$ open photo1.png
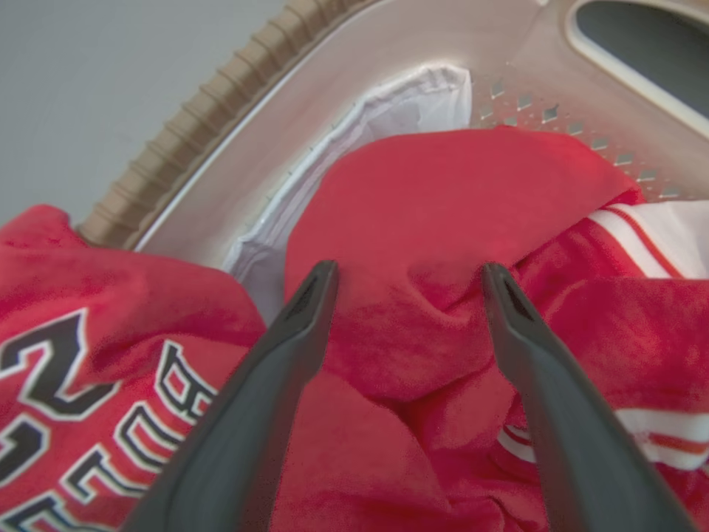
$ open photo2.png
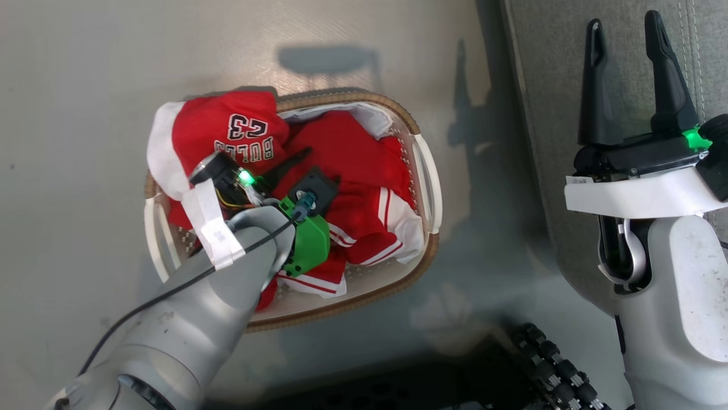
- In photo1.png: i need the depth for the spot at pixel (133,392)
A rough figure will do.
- 10 cm.
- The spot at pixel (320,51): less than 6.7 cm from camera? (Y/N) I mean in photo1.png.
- N.
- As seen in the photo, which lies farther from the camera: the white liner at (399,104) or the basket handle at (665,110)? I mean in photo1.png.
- The white liner.
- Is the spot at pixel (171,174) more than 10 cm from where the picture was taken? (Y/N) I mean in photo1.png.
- Y.
